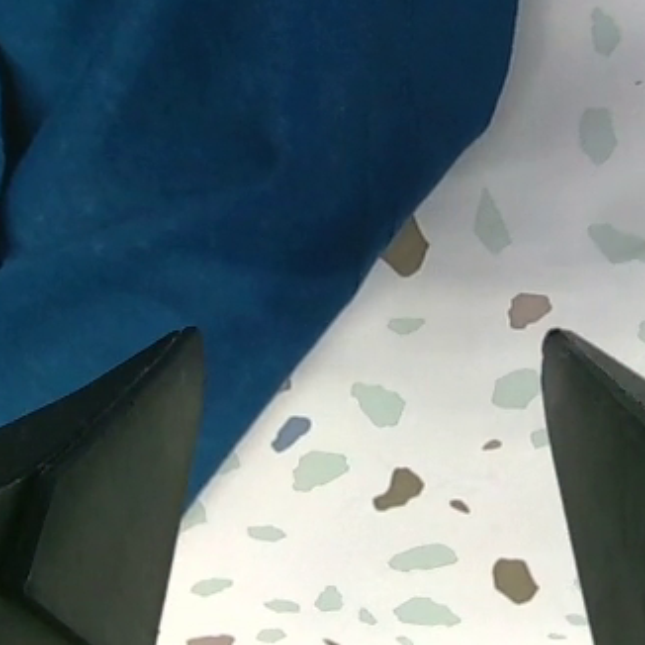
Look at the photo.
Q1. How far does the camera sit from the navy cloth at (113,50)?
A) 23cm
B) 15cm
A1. B

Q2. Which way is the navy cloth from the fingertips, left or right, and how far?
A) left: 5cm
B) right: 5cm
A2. A

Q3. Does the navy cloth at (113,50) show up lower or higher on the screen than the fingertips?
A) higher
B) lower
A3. A

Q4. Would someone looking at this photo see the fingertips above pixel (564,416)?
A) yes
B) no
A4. A

